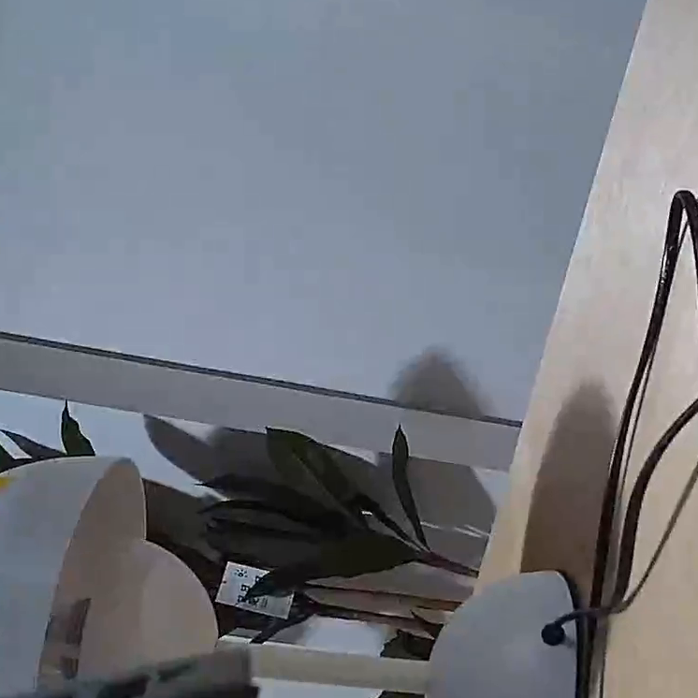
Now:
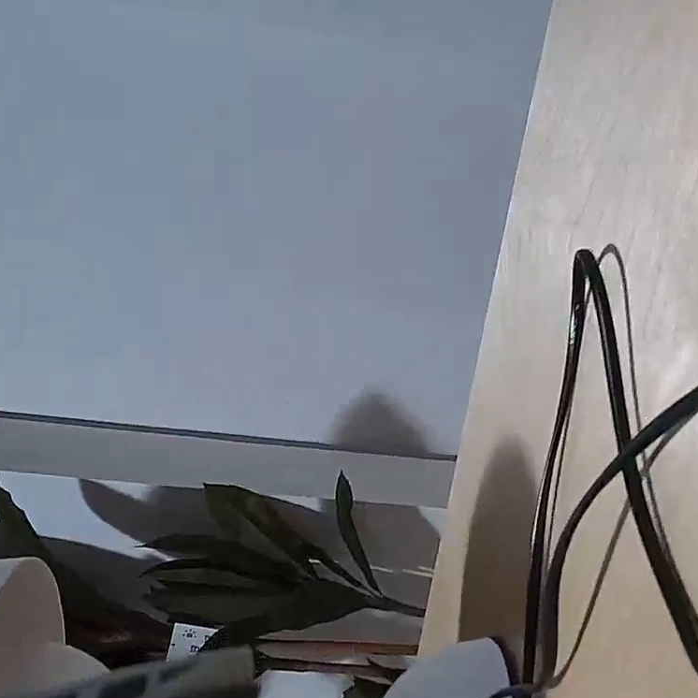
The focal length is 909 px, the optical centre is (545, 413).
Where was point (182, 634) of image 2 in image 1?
[234, 574]
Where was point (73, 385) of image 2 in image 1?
[143, 324]
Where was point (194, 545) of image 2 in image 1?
[250, 488]
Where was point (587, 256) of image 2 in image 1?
[685, 196]
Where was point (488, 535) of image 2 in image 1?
[557, 477]
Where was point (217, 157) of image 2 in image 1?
[298, 108]
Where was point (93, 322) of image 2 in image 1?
[167, 263]
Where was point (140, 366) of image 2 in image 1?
[210, 309]
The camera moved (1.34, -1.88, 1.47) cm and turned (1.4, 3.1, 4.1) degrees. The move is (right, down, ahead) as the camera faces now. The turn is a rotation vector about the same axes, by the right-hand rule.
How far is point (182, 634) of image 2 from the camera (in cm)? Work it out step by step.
Same point in image 1: (234, 574)
Lens distortion: too large to triangulate
Depth by eye ≈ 150.0 cm
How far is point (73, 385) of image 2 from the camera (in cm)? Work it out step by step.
Same point in image 1: (143, 324)
Lens distortion: too large to triangulate
Depth by eye ≈ 165.3 cm
